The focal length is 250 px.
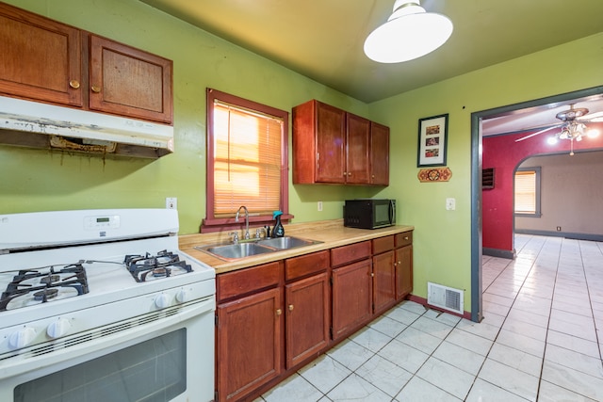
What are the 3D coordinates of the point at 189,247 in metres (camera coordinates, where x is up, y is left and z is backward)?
(-0.33, 0.81, -1.80)

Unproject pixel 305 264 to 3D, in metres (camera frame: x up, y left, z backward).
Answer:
(-0.45, -0.03, -1.76)

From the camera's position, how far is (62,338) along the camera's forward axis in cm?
88

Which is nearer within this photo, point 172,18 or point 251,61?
point 172,18

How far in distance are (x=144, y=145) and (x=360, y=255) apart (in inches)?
70.5

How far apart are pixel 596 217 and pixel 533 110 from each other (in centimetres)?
673

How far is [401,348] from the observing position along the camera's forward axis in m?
2.05

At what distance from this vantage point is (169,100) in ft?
4.87

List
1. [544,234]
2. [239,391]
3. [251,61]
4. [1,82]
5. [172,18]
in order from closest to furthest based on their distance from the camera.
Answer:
1. [1,82]
2. [239,391]
3. [172,18]
4. [251,61]
5. [544,234]

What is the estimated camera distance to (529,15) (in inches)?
68.0

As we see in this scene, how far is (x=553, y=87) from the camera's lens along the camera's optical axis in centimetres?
211

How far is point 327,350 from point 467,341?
124 cm

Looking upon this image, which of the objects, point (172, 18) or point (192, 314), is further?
point (172, 18)

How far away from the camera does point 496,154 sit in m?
5.02

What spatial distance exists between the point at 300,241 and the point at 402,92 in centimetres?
225

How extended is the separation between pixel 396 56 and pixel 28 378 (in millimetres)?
2123

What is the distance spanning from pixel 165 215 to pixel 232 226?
560mm

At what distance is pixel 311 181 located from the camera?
2330 millimetres

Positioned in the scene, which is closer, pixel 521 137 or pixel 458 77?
pixel 458 77

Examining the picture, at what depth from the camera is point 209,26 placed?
1.85 m

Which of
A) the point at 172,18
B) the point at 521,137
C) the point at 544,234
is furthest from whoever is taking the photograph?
the point at 544,234

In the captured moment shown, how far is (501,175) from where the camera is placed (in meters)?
4.92

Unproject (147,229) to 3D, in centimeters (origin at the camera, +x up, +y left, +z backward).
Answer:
(-17, 94, -152)
